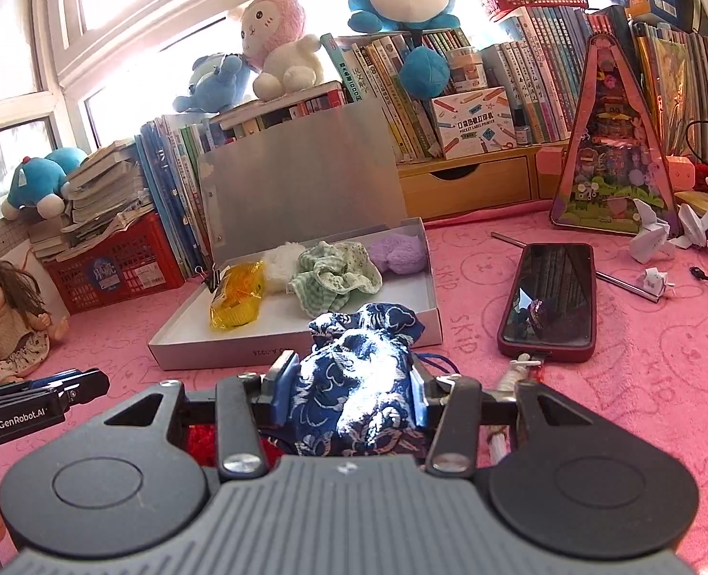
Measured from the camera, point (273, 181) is 52.7 cm away.
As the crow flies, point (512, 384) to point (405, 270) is 20.7 cm.
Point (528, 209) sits 47.8 cm from the camera.
